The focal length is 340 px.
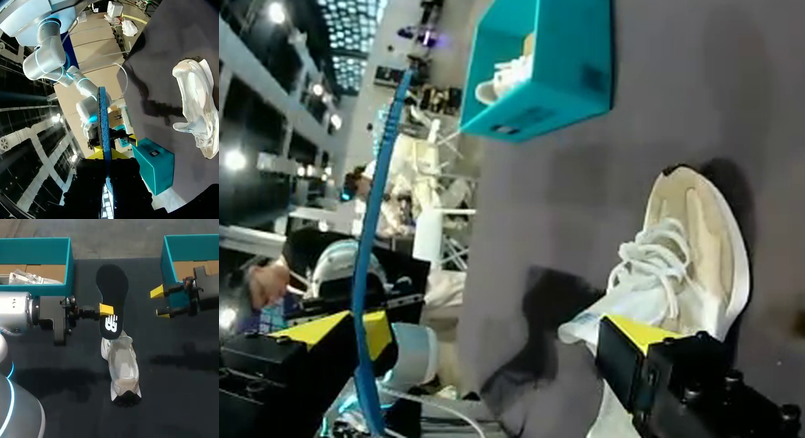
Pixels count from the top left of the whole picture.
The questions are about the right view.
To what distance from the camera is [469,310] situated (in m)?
0.953

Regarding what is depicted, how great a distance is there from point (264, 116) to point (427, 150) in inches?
211.26

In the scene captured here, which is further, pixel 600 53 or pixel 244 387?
pixel 600 53

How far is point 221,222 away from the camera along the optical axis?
15.963 feet

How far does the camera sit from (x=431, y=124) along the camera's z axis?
4133mm

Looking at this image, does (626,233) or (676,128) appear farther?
(626,233)

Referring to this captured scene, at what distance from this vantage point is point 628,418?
27.4 cm

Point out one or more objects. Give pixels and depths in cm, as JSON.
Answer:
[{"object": "shoe", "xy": [665, 285], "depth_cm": 24.5}]

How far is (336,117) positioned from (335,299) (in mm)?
7731

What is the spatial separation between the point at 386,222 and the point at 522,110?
2.840 m

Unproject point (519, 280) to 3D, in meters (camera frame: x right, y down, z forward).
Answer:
(0.016, 0.128, 0.693)

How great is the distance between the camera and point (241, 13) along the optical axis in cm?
380.5

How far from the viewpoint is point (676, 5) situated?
348 millimetres

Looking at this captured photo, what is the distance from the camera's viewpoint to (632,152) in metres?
0.433

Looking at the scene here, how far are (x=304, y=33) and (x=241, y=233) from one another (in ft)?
15.347

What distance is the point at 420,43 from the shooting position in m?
5.870

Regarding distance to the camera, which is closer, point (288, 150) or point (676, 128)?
point (676, 128)

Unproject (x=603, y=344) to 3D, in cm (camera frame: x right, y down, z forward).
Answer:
(3.2, 4.3, 10.7)
